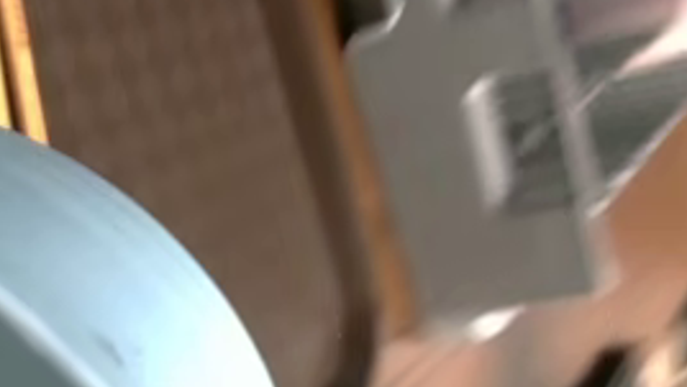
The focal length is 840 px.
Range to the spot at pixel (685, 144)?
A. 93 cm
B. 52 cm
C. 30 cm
A. 93 cm
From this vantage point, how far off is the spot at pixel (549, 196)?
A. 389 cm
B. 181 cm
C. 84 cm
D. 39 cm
D. 39 cm
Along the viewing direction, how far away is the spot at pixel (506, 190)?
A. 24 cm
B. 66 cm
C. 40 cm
C. 40 cm
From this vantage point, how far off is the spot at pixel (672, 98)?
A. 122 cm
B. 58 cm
B. 58 cm
